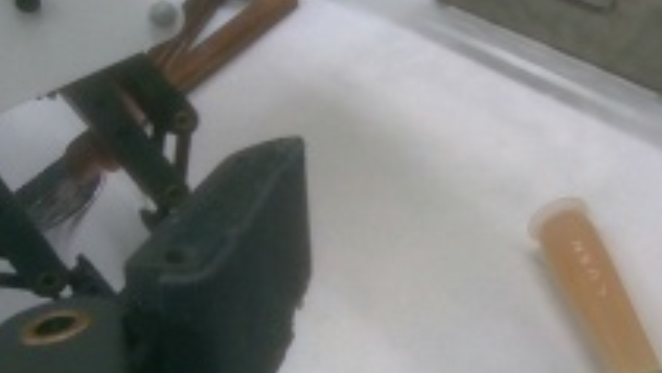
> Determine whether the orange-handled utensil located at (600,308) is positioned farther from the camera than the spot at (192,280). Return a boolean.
True
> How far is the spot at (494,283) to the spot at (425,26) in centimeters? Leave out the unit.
15.5
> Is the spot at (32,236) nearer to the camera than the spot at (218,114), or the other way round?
spot at (32,236)
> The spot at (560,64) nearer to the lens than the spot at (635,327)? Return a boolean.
False
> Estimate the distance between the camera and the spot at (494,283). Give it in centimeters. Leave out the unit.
22.0
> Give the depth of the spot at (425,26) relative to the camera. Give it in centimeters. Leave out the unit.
32.9
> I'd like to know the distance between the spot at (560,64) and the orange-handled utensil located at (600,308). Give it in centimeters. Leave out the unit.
12.9
